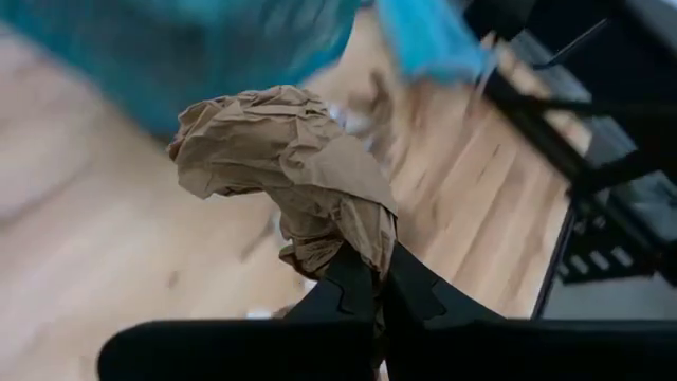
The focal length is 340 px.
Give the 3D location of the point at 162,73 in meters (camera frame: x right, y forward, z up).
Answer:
(-0.107, 0.204, 0.073)

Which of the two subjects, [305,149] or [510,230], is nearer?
[305,149]

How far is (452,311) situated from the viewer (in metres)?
0.06

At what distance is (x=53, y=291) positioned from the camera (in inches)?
11.76

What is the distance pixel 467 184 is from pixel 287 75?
388mm

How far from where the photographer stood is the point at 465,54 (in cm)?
53.4

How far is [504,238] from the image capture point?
1.808 feet

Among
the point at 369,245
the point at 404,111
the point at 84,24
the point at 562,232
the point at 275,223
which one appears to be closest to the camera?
the point at 369,245

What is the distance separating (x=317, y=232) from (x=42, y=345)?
31.7 centimetres

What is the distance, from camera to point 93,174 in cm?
34.2

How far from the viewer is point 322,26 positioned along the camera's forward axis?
0.818ft

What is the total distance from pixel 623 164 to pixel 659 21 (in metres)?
0.46

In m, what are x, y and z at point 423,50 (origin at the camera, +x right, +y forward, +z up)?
(0.131, 0.541, 0.229)

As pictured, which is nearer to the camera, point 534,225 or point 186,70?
point 186,70

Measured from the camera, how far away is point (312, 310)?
2.43 inches

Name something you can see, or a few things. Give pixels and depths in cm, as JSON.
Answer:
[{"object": "brown paper wad", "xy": [287, 170], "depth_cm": 10.2}]

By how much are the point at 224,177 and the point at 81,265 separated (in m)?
0.29

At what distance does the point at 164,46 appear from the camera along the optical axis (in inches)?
7.34
